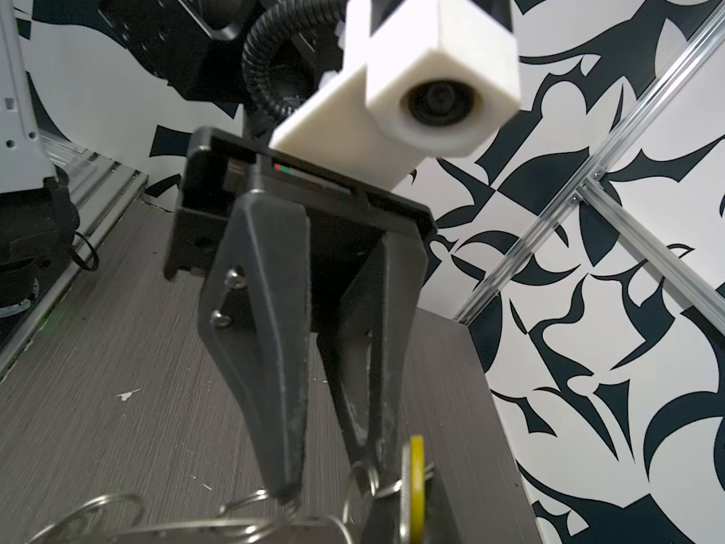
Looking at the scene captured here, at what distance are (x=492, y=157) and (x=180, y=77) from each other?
63.6 cm

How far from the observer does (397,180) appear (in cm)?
16.0

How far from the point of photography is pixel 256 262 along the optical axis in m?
0.12

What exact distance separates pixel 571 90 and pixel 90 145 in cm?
83.3

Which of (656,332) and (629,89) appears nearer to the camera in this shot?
(656,332)

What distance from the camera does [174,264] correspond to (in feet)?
0.50

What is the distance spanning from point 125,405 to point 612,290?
732 mm

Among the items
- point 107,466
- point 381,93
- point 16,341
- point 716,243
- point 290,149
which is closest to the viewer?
point 381,93

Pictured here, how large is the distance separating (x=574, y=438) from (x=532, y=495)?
0.420 feet

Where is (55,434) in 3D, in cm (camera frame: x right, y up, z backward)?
(-28.2, -14.2, -39.8)

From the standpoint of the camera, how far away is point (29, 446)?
384mm

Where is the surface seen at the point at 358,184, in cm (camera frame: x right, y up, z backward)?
(-0.1, 3.4, -15.9)

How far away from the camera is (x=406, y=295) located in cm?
14.2

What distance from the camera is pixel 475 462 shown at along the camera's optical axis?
624 millimetres

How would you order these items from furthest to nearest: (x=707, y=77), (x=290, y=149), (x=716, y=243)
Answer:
1. (x=707, y=77)
2. (x=716, y=243)
3. (x=290, y=149)

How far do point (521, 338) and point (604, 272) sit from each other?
0.21 meters

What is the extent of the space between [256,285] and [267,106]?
87 mm

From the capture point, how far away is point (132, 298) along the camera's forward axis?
1.769 feet

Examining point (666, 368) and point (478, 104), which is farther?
point (666, 368)

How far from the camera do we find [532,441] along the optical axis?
688 mm

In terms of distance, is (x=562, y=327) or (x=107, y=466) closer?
(x=107, y=466)

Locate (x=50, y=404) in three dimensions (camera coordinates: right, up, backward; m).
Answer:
(-0.298, -0.120, -0.414)

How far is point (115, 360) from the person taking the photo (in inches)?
18.57
